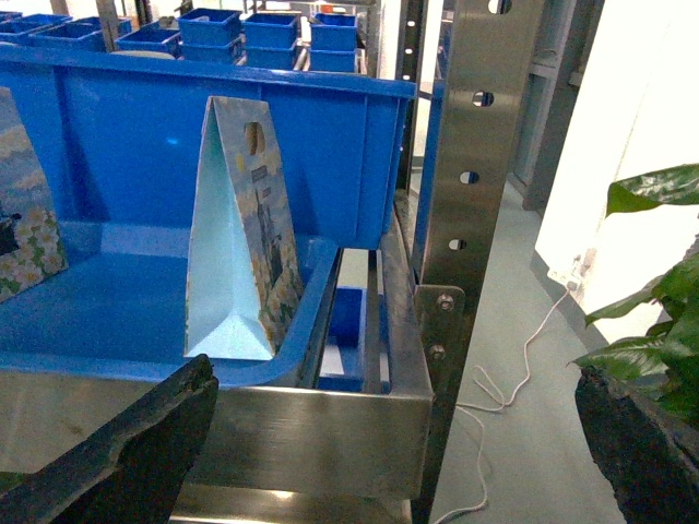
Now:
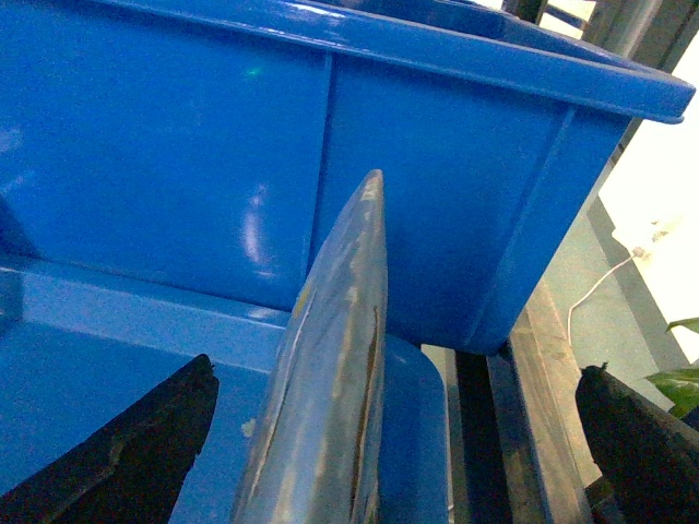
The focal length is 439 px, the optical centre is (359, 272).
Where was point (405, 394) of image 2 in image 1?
[319, 257]
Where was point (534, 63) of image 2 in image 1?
[343, 79]
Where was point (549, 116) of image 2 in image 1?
[360, 104]
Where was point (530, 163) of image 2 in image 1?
[358, 126]
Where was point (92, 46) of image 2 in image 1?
[153, 96]
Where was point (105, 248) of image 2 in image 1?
[149, 207]
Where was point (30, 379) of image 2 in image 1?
[110, 270]
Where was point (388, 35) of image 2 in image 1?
[281, 74]
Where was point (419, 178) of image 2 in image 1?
[309, 141]
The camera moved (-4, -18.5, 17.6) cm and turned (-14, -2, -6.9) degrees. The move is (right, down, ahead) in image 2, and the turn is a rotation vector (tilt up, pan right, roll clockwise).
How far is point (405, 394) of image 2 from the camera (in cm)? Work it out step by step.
Match in image 1: (319, 257)
Lens distortion: small
Corrected for the turn = (319, 257) rotated by (14, 2, 6.9) degrees = (342, 143)
Parallax in y = 143 - 394 = -251 px
Pixels from centre = 143 - 272 = -129 px
Depth = (focal length * move down - pixels from centre * move ahead) / parallax = (439 * (-18.5) - (-129) * 17.6) / (-251) = (-8121.5 - (-2270.4)) / (-251) = -5851.1 / (-251) = 23.3 cm
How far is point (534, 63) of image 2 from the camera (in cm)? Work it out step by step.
Match in image 1: (343, 79)
Lens distortion: small
Corrected for the turn = (343, 79) rotated by (14, 2, 6.9) degrees = (391, -67)
Parallax in x = 391 - 534 = -143 px
Pixels from centre = 391 - 359 = 32 px
Depth = (focal length * move right - pixels from centre * move ahead) / parallax = (439 * (-4) - 32 * 17.6) / (-143) = (-1756 - 563.2) / (-143) = -2319.2 / (-143) = 16.2 cm
